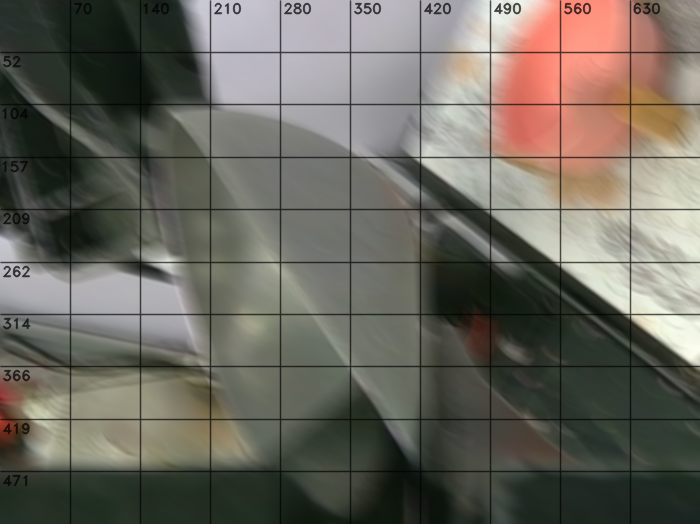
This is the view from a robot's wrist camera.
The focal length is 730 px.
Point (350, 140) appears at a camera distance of 33 inches.
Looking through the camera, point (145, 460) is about 35 inches away.
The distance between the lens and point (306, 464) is 3 inches.
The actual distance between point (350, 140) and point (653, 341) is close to 19 inches.
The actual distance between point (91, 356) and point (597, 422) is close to 23 inches.
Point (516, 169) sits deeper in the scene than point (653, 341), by 7 inches.
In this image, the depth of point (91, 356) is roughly 32 inches.
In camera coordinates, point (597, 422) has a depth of 17 inches.
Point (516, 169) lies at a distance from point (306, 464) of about 21 inches.
